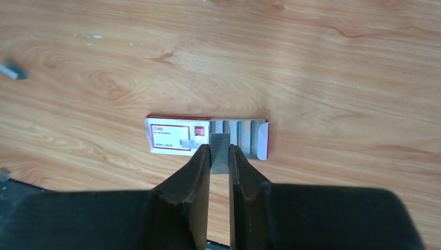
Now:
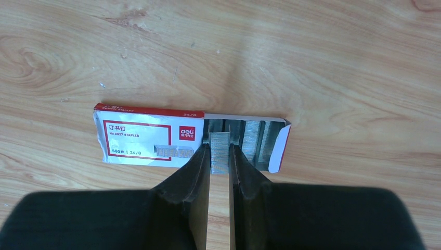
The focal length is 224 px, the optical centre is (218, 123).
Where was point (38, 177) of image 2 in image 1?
[110, 159]
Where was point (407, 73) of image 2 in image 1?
[353, 80]
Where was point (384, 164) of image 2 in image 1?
[356, 155]
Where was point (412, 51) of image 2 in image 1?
[352, 64]
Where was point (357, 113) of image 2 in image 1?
[320, 112]
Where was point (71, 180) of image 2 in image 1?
[128, 163]
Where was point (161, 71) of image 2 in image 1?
[182, 87]
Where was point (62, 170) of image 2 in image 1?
[124, 154]
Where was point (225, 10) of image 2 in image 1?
[217, 48]
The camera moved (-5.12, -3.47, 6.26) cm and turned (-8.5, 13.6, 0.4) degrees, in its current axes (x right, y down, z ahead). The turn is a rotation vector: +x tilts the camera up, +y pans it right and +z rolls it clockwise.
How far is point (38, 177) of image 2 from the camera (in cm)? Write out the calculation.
In image 1: (110, 159)
Lens distortion: small
Without the rotation = (110, 159) rotated by (8.5, -13.6, -0.4) degrees = (37, 129)
Parallax in y = 129 - 177 = -48 px
Pixels from centre = 129 - 123 = 6 px
Depth = (focal length * move down - pixels from centre * move ahead) / parallax = (224 * (-3.47) - 6 * 6.26) / (-48) = (-777.28 - 37.56) / (-48) = -814.84 / (-48) = 17.0 cm
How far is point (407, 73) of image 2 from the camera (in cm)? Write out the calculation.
In image 1: (353, 80)
Lens distortion: small
Without the rotation = (353, 80) rotated by (8.5, -13.6, -0.4) degrees = (292, 50)
Parallax in x = 292 - 407 = -115 px
Pixels from centre = 292 - 218 = 74 px
Depth = (focal length * move right - pixels from centre * move ahead) / parallax = (224 * (-5.12) - 74 * 6.26) / (-115) = (-1146.88 - 463.24) / (-115) = -1610.12 / (-115) = 14.0 cm
